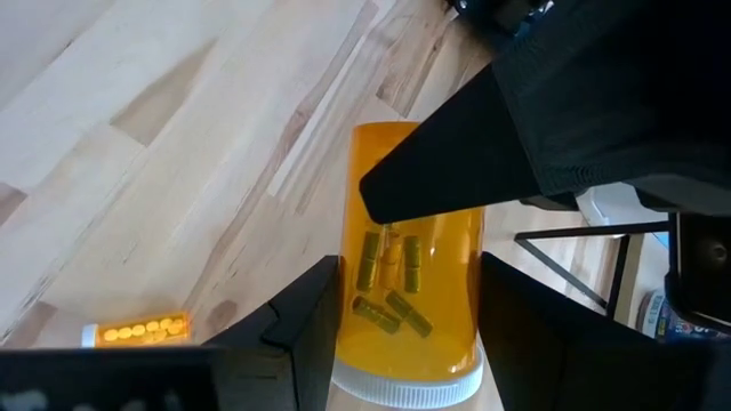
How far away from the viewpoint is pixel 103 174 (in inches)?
10.56

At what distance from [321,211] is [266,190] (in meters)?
0.054

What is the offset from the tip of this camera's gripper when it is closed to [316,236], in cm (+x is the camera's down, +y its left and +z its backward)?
(0.9, 6.1, -23.0)

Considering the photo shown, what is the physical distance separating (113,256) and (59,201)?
51 mm

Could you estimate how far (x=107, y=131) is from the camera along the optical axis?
0.896ft

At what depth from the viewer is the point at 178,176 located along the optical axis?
292 mm

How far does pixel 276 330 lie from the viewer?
63 millimetres

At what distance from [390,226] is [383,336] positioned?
0.028 metres

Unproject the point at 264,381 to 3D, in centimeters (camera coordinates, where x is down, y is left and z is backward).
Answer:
(2.4, 1.5, -5.0)

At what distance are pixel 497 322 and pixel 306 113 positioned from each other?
30.4cm

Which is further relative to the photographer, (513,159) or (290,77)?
(290,77)

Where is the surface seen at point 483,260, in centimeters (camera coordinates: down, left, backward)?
(1.4, -3.0, -9.9)

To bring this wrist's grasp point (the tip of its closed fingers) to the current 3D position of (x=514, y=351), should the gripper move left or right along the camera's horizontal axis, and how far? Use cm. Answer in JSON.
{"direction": "right", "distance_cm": 1.9}

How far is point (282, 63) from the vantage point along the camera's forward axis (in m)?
0.347

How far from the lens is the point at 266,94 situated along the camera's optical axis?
1.100 ft

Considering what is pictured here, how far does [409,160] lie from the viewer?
0.078 metres

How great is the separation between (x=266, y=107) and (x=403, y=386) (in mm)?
295

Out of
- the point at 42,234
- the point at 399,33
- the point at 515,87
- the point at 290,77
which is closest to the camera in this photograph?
the point at 515,87

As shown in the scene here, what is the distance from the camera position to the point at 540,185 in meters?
0.067

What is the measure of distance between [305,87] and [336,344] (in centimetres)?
30.4

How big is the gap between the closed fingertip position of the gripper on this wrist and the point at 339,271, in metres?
0.021

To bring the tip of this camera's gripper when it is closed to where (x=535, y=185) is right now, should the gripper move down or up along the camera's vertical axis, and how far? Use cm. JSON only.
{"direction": "up", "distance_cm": 2.2}

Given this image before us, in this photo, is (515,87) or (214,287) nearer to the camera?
(515,87)

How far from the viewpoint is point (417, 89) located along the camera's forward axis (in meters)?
0.420

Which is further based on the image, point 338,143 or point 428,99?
point 428,99

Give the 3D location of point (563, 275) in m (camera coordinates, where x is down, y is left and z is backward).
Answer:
(0.092, -0.256, -0.494)

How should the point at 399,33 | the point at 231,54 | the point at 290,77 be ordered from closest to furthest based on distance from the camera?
1. the point at 231,54
2. the point at 290,77
3. the point at 399,33
